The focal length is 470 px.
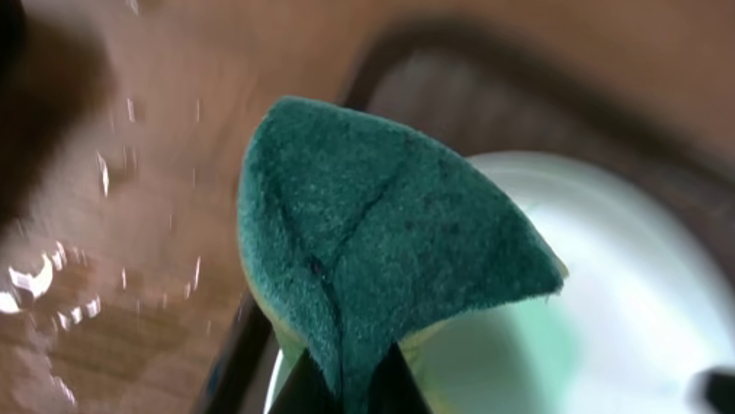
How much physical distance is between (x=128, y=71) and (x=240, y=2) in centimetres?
5.1

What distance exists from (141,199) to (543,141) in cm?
16.4

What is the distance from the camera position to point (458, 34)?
210mm

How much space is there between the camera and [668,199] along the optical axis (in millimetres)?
221

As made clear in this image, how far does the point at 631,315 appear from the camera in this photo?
0.20 m

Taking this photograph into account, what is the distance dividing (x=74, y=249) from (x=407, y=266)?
11.5 cm

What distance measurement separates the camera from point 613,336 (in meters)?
0.19

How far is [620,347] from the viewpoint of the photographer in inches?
7.64

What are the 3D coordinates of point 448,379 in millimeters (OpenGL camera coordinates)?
(28, -61, -168)

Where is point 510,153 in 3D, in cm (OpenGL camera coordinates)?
(6.1, 2.3, -20.2)

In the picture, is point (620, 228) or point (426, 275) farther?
point (620, 228)

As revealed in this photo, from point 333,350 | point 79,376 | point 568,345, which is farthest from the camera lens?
point 568,345

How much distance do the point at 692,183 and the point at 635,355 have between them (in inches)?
3.60

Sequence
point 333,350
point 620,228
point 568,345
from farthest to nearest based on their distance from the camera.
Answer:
point 620,228, point 568,345, point 333,350

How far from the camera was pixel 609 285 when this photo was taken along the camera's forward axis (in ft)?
0.65

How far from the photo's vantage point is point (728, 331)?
212 millimetres

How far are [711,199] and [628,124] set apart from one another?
0.180 ft

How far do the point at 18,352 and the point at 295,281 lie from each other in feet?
0.35

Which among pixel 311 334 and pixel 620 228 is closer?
pixel 311 334

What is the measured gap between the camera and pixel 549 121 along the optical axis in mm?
212

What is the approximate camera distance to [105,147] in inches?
6.15

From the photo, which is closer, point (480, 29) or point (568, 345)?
point (568, 345)

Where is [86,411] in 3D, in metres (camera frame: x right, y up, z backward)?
(-0.084, -0.061, -0.139)
